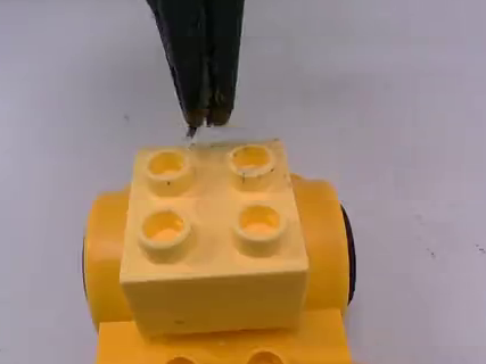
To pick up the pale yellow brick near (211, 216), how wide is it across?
Roughly 33mm

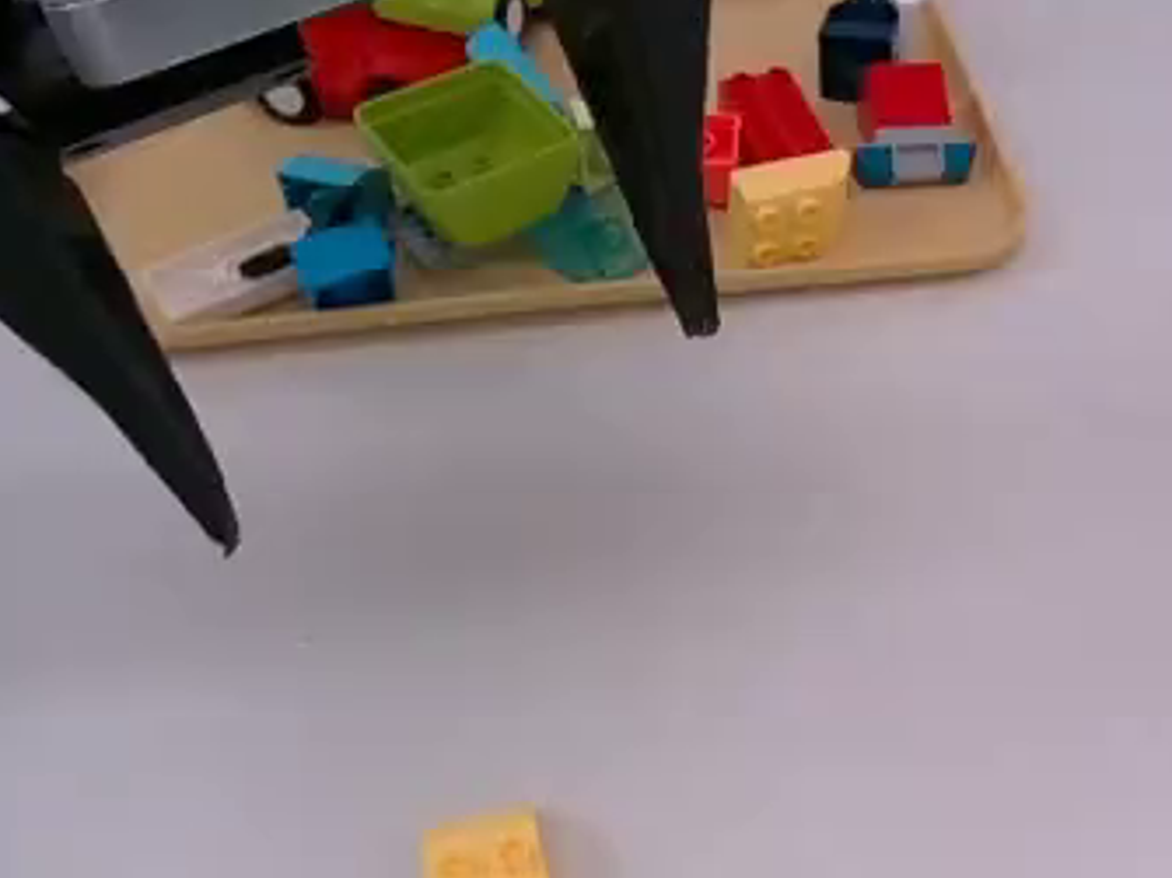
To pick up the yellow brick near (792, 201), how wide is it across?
Roughly 46mm

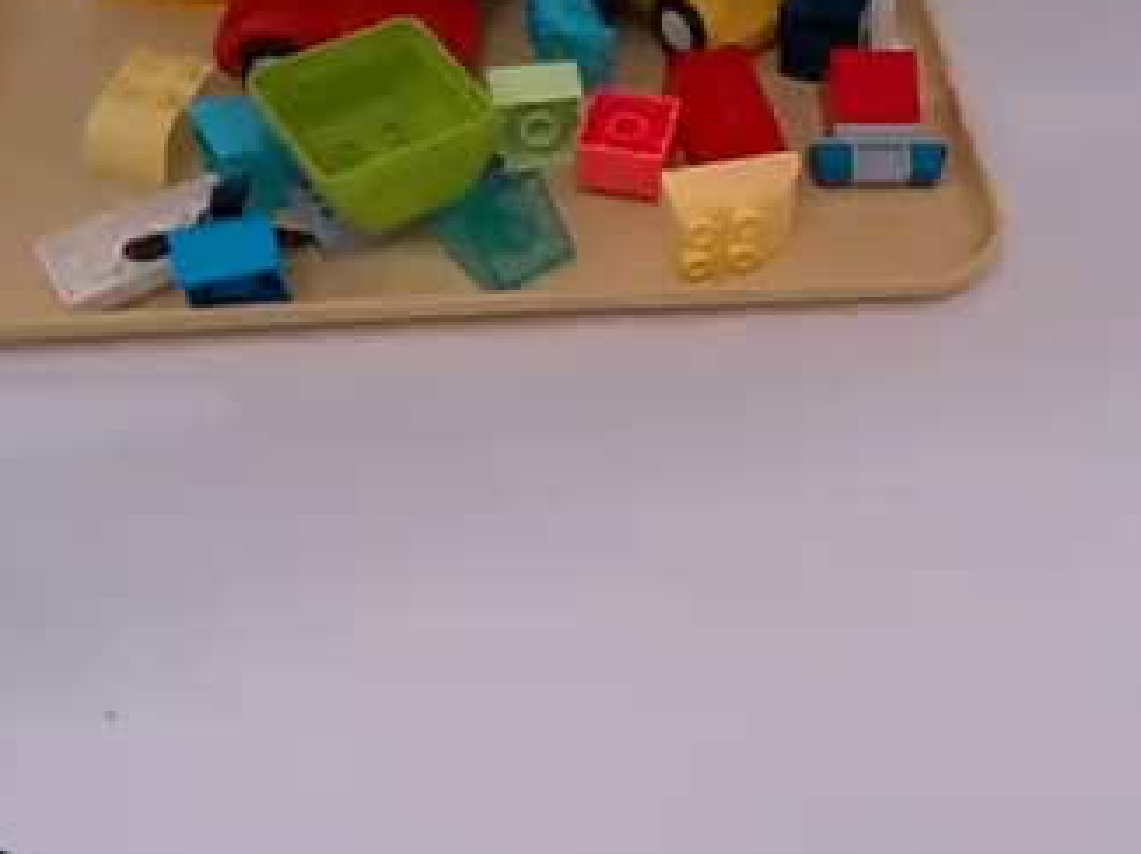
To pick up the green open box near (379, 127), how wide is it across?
Roughly 68mm

